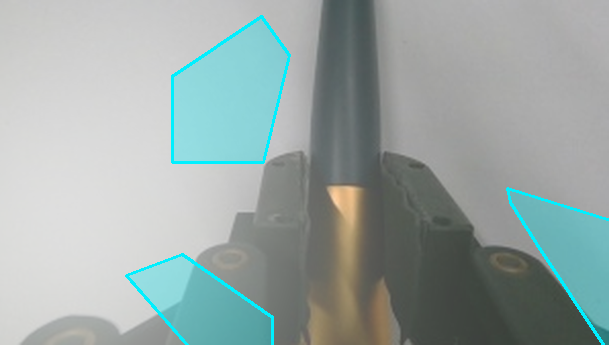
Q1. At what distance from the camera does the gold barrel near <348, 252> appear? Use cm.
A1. 8.0

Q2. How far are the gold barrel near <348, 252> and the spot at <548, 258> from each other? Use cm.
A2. 6.0

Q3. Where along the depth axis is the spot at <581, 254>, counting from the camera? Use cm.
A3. 11.0

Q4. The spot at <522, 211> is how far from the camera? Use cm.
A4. 11.2

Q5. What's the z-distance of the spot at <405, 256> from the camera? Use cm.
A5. 7.3

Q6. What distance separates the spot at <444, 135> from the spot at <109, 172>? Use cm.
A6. 8.8

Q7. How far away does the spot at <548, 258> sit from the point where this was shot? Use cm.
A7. 11.0

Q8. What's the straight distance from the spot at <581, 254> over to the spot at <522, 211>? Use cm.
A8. 1.7

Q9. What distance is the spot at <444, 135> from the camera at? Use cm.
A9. 11.6

